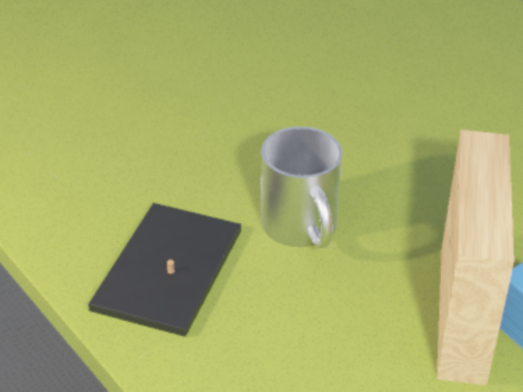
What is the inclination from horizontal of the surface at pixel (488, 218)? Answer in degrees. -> 0
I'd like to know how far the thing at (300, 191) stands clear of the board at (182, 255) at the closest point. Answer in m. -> 0.02
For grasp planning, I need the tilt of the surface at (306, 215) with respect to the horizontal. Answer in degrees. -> 90
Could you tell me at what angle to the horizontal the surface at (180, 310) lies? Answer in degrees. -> 0
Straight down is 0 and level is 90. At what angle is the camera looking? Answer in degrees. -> 48
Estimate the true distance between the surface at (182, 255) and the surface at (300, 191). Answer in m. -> 0.12
